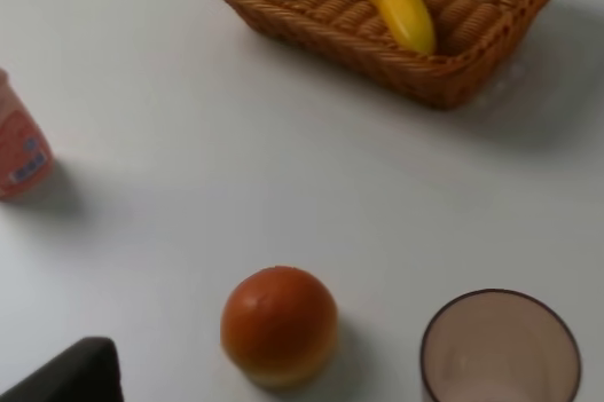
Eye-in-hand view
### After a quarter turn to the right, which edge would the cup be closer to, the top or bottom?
bottom

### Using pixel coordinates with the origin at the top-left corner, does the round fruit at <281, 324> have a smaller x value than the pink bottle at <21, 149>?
no

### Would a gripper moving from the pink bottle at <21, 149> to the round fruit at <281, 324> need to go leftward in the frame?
no

